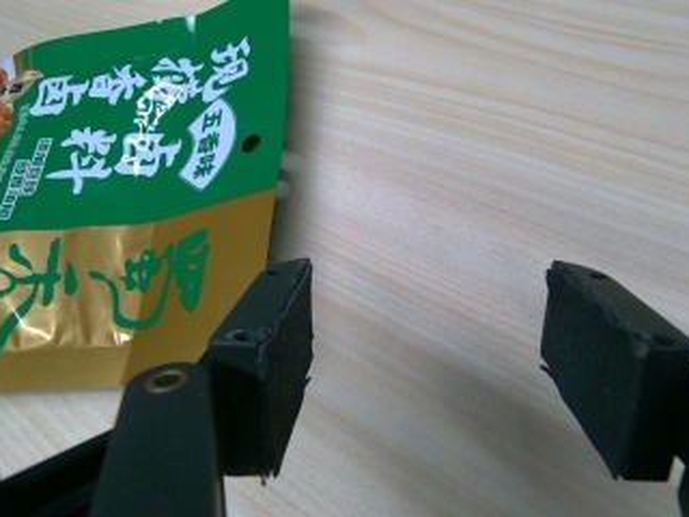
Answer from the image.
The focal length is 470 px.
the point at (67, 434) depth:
15.8 centimeters.
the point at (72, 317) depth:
17.0 centimeters.
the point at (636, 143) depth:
14.6 centimeters.
